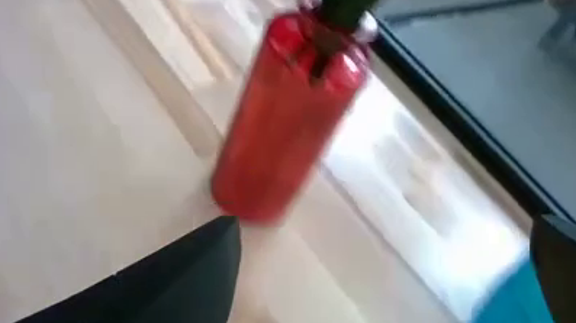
Prompt: Is the spot at (x=138, y=189) farther from the camera than the spot at (x=478, y=91)? Write 1 for yes and 0 for no.
Response: 0

Prompt: Estimate how far the spot at (x=402, y=157) lies from the spot at (x=414, y=183) in the physical scene. Report lengths in centimetres. Number only.
Response: 2.4

Prompt: Given 80 centimetres, is the spot at (x=402, y=157) nearer the camera than that? Write 1 for yes and 0 for no.
Response: 1

Prompt: Let me check the distance from the spot at (x=478, y=91) to the spot at (x=138, y=189). Report lengths in centimetres. Number only.
Response: 204.7

Prompt: Does the gap between the lens and the spot at (x=422, y=100) exceed 30 centimetres? Write 1 for yes and 0 for no.
Response: 1

Prompt: Estimate the camera's range to the spot at (x=531, y=180). Report lengths in centimetres. Number only.
Response: 36.5

